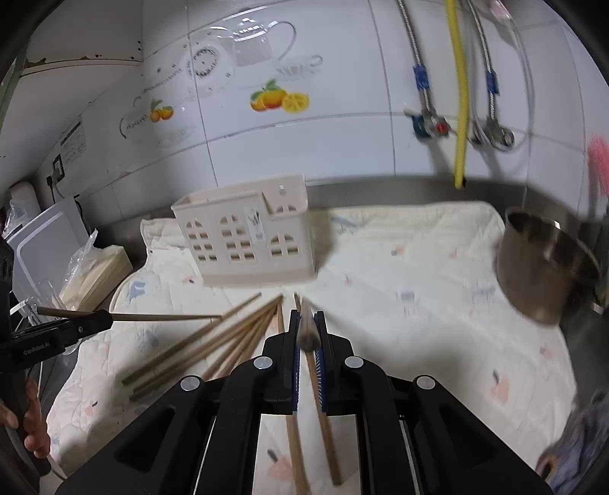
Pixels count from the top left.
[request] Estimate how far from the lens pixel (465, 195) is. I need it in centimeters. Round it. Write numbers in words.
[reply] thirty-four centimetres
[request] How far is pixel (160, 282) beyond pixel (141, 323) as seen from the camera in centimeters? Round it. Write numbers in words.
[reply] nine centimetres
[request] ok so pixel (433, 129) and pixel (313, 185), which one is further away from the camera in this shot
[reply] pixel (313, 185)
[request] Does the camera see pixel (354, 192) from a shorter distance than pixel (448, 336)?
[reply] no
